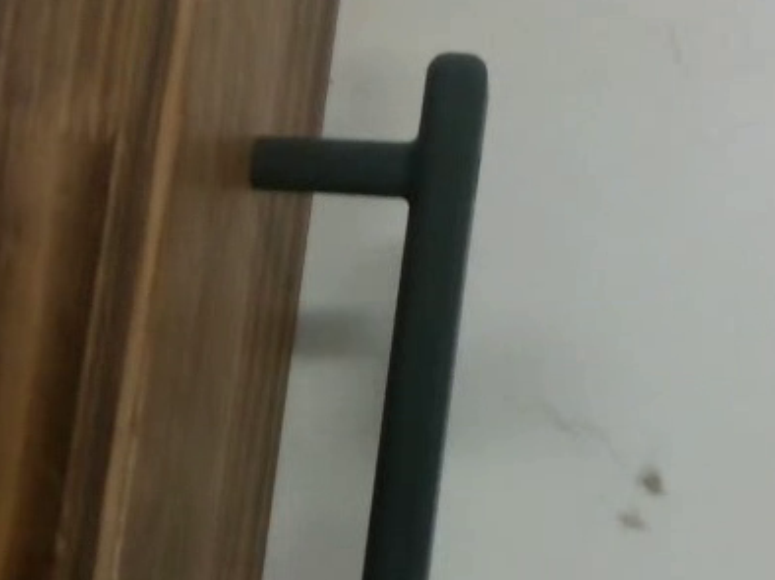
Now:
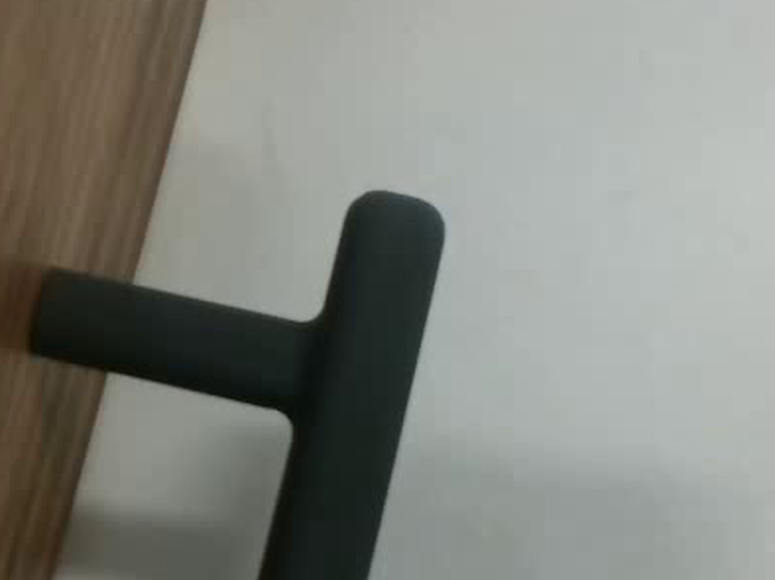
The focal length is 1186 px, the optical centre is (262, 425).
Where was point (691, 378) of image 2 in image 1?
out of view
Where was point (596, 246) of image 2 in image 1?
out of view
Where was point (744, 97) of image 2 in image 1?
out of view
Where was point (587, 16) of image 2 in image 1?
out of view
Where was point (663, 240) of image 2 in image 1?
out of view
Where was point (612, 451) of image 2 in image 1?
out of view
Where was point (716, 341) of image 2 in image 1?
out of view
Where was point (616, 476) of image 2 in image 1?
out of view
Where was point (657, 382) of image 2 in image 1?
out of view
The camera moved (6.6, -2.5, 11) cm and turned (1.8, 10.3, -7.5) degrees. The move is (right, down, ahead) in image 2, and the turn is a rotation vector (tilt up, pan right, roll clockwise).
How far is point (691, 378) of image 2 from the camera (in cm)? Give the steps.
Match in image 1: out of view, so can't triangulate
Depth by eye: about 23.9 cm
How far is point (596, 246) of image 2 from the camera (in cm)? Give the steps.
Match in image 1: out of view, so can't triangulate
Depth by eye: about 24.5 cm
